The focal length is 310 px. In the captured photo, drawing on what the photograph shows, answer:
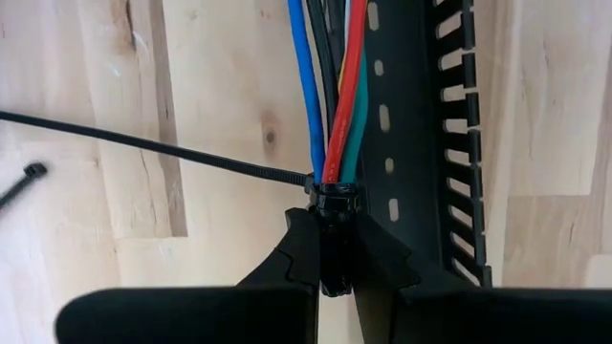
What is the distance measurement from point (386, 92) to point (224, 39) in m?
0.09

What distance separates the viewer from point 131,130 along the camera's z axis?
0.17 meters

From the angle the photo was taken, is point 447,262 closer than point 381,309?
No

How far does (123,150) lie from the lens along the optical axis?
168 mm

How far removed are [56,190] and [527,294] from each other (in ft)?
0.71

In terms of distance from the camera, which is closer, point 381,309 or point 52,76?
point 381,309

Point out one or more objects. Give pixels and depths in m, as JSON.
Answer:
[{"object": "thin black plastic ziptie", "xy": [143, 144], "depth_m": 0.167}]

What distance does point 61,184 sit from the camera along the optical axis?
173mm

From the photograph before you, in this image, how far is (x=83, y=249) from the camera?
0.587ft

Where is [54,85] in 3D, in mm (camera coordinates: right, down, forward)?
(-136, -48, 164)

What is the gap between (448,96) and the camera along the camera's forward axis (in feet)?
0.52

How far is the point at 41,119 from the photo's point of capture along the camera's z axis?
167 mm

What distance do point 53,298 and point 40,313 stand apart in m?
0.01

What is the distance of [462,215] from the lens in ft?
0.56

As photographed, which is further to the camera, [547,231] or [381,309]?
[547,231]

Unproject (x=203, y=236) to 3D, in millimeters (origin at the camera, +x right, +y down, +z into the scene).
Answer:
(-60, 35, 176)

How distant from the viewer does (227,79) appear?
0.526 feet

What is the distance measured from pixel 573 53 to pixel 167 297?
20.5 cm
